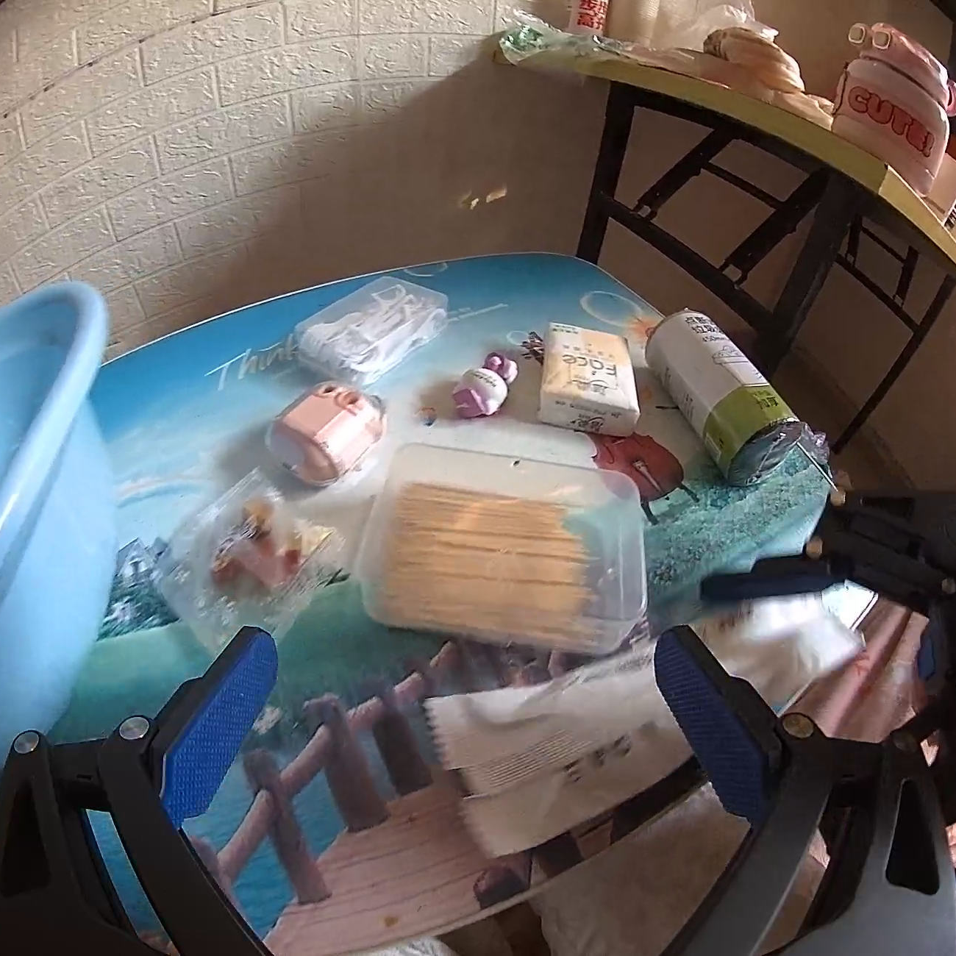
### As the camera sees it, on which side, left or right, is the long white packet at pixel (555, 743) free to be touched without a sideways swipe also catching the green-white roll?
Left.

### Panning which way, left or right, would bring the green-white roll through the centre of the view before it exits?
Right.

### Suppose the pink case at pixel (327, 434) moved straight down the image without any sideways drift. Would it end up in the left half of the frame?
Yes.

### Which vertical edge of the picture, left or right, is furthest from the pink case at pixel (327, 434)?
Right.

